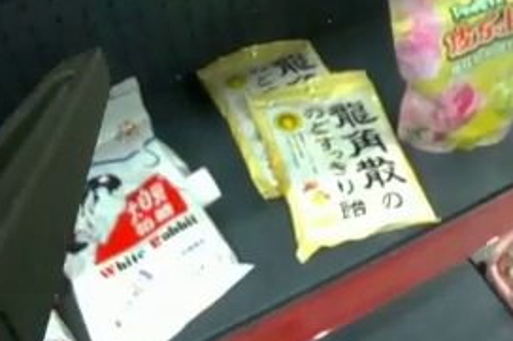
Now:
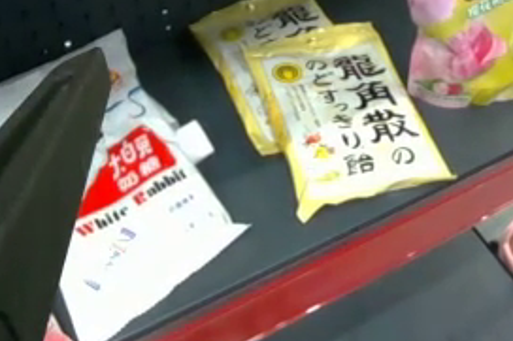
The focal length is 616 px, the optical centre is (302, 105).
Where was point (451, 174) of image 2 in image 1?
[436, 217]
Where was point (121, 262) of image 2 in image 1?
[140, 301]
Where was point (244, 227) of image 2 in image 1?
[249, 267]
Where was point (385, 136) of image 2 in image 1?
[376, 182]
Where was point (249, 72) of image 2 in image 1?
[253, 119]
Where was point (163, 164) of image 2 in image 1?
[176, 210]
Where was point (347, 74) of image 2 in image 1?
[343, 122]
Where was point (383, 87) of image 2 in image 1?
[375, 135]
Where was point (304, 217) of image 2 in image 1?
[303, 258]
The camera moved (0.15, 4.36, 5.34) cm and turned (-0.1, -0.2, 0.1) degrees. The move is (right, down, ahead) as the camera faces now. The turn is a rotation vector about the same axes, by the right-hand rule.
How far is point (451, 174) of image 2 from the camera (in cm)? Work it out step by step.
In image 1: (436, 217)
Lens distortion: small
With the camera's turn undone = (436, 217) rotated by (0.1, 0.2, -0.1) degrees = (438, 216)
Shift in y = 216 - 174 = 42 px
Pixels from centre = 216 - 105 = 111 px
Depth = (focal length · move down - pixels from centre · move ahead) / shift = (616 · 4.36 - 111 · 5.34) / 42 = (2685.76 - 592.74) / 42 = 2093.02 / 42 = 49.8 cm
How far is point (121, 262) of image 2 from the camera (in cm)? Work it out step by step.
In image 1: (140, 301)
Lens distortion: small
With the camera's turn undone = (140, 301) rotated by (0.1, 0.2, -0.1) degrees = (143, 300)
Shift in y = 300 - 262 = 38 px
Pixels from centre = 300 - 105 = 195 px
Depth = (focal length · move down - pixels from centre · move ahead) / shift = (616 · 4.36 - 195 · 5.34) / 38 = (2685.76 - 1041.3) / 38 = 1644.46 / 38 = 43.3 cm
